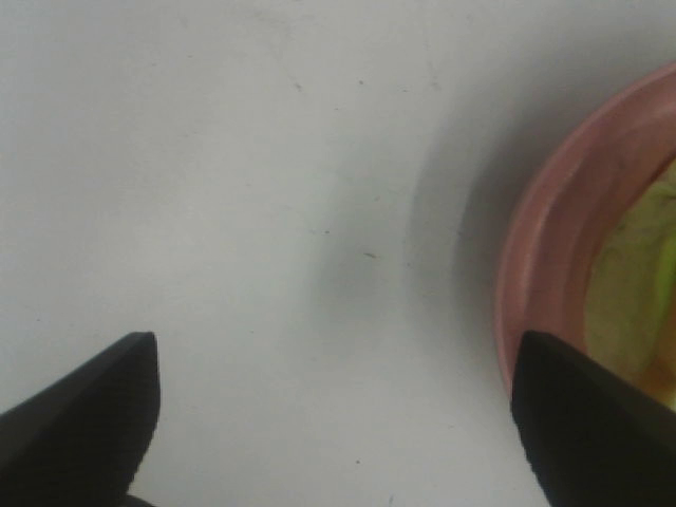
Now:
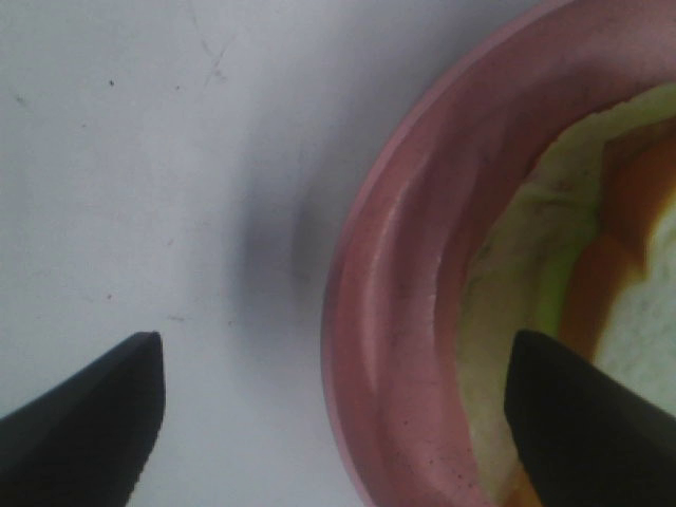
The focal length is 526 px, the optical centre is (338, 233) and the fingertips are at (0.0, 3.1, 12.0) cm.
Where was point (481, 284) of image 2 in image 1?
[613, 253]
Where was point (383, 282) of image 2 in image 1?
[534, 258]
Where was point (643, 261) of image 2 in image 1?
out of view
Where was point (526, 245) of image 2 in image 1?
[652, 226]
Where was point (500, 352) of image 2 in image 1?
[626, 307]
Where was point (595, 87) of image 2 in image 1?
out of view
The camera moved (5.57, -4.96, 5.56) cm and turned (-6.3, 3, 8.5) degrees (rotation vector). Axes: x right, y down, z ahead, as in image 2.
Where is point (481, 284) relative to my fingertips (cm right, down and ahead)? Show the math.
Same point in image 1: (613, 253)
Lens distortion: small
With the camera's turn undone = (613, 253) rotated by (6.3, -3, -8.5) degrees = (576, 157)
Disparity in y = 157 − 284 = -127 px
Pixels from centre = 157 − 233 = -76 px
Depth = (focal length × move down − pixels from centre × move ahead) ÷ disparity = (526 × (-4.96) − (-76) × 5.56) ÷ (-127) = (-2608.96 − (-422.56)) ÷ (-127) = -2186.4 ÷ (-127) = 17.2 cm
Right of the camera = (x − centre x) × depth ÷ focal length = (481 − 338) × 17.2 ÷ 526 = 4.7 cm
Down from the camera = (y − centre y) × depth ÷ focal length = (284 − 233) × 17.2 ÷ 526 = 1.7 cm
Offset = (right, down, depth) − fingertips = (4.7, 1.7, 17.2) − (0.0, 3.1, 12.0) = (4.7, -1.4, 5.2) cm
Between the fingers? no
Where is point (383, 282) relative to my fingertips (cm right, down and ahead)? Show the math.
Same point in image 1: (534, 258)
Lens distortion: small
With the camera's turn undone = (534, 258) rotated by (6.3, -3, -8.5) degrees = (501, 174)
Disparity in x = 501 − 383 = 118 px
Pixels from centre = 501 − 338 = 163 px
Depth = (focal length × move right − pixels from centre × move ahead) ÷ disparity = (526 × 5.57 − 163 × 5.56) ÷ 118 = (2929.82 − 906.28) ÷ 118 = 2023.54 ÷ 118 = 17.1 cm
Right of the camera = (x − centre x) × depth ÷ focal length = (383 − 338) × 17.1 ÷ 526 = 1.5 cm
Down from the camera = (y − centre y) × depth ÷ focal length = (282 − 233) × 17.1 ÷ 526 = 1.6 cm
Offset = (right, down, depth) − fingertips = (1.5, 1.6, 17.1) − (0.0, 3.1, 12.0) = (1.5, -1.5, 5.1) cm
Between the fingers? no
